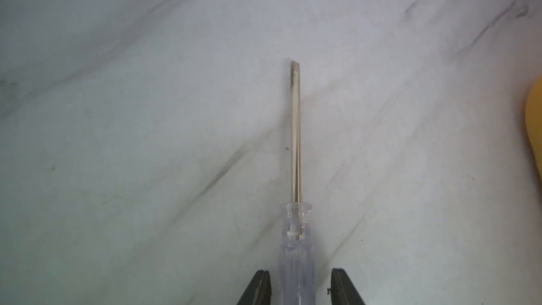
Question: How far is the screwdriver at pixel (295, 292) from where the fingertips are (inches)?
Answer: 0.3 inches

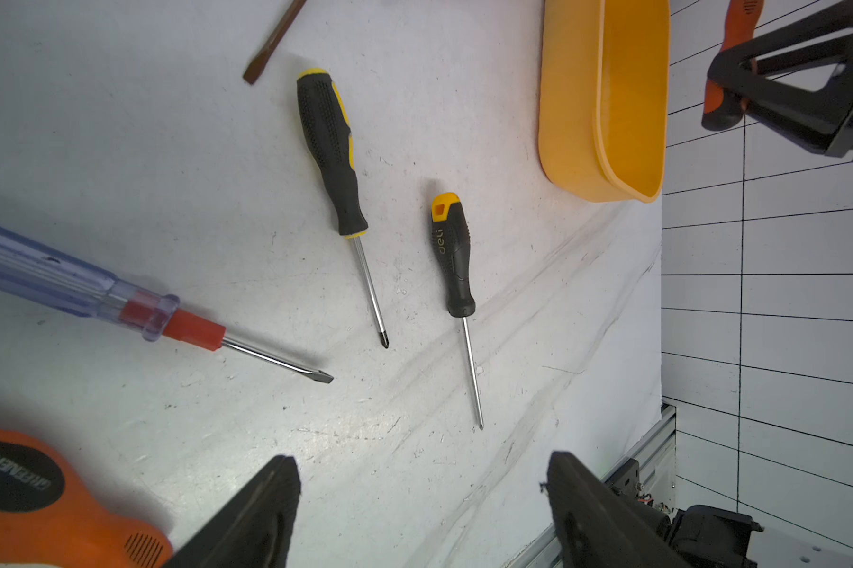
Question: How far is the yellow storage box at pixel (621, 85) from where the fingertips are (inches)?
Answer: 17.0 inches

